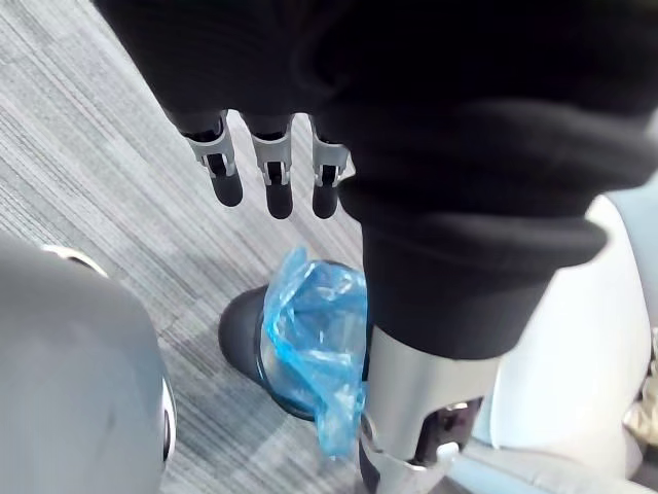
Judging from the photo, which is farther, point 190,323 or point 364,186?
point 190,323

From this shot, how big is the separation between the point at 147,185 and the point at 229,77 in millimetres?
533

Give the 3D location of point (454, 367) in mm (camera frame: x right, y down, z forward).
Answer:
(29, 28, 77)

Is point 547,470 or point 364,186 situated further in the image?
point 547,470

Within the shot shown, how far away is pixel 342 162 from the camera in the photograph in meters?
0.134

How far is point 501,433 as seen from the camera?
485 millimetres

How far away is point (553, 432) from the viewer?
442 millimetres

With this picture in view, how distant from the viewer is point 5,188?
42.7 cm

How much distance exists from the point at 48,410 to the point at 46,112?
514mm

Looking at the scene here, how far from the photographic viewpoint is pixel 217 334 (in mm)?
543

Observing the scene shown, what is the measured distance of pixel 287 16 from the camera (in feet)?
0.172

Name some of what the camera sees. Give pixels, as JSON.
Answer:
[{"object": "bin", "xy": [307, 350]}]

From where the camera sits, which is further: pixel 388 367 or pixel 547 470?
pixel 547 470

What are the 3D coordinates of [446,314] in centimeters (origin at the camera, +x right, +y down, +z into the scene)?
(2.4, 1.3, 6.7)

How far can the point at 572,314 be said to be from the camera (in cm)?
48.7

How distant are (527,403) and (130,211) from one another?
682 millimetres

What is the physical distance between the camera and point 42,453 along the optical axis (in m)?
0.146

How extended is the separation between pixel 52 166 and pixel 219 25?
22.49 inches
